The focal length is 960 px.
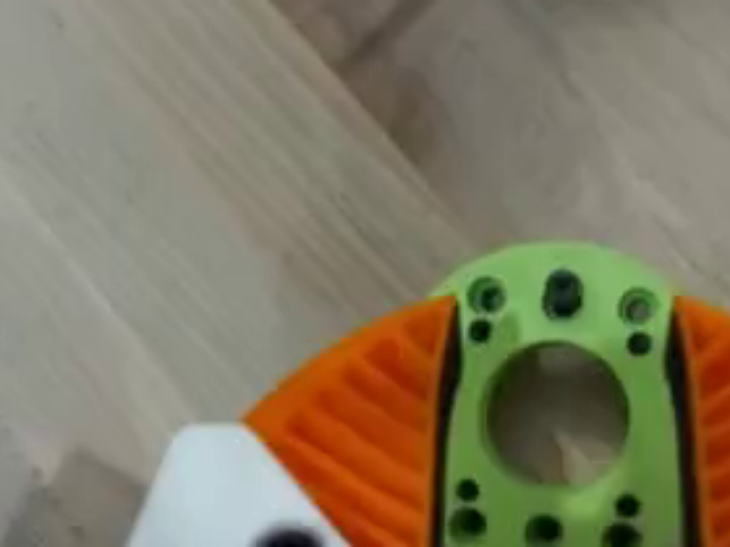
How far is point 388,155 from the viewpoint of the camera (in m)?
0.271

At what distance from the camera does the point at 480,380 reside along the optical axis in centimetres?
23.6

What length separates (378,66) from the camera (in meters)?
0.275

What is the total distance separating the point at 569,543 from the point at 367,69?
0.141m

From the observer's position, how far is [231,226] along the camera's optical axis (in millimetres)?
281

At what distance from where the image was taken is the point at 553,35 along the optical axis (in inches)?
10.31

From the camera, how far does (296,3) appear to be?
0.284 meters

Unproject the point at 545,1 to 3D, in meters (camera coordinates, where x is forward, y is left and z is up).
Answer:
(0.264, -0.050, 0.076)

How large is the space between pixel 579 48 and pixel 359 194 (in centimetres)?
7.3

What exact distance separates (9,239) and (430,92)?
12.9 centimetres

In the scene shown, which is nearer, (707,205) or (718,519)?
(718,519)

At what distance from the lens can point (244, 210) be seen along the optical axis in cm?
28.1

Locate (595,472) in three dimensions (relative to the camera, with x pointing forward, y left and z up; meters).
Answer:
(0.243, -0.060, -0.052)

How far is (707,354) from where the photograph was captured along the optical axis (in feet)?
0.564

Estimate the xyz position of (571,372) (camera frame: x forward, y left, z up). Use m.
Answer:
(0.248, -0.054, -0.026)

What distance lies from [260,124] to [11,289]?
3.40 inches

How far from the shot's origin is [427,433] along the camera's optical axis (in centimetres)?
16.9

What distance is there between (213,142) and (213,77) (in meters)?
0.019

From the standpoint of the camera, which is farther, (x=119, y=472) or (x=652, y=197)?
(x=119, y=472)

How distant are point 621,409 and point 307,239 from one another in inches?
3.88

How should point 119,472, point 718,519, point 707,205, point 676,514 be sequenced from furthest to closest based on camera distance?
1. point 119,472
2. point 707,205
3. point 676,514
4. point 718,519

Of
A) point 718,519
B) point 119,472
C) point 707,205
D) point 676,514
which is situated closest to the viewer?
point 718,519

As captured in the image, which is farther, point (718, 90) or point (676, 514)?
point (718, 90)
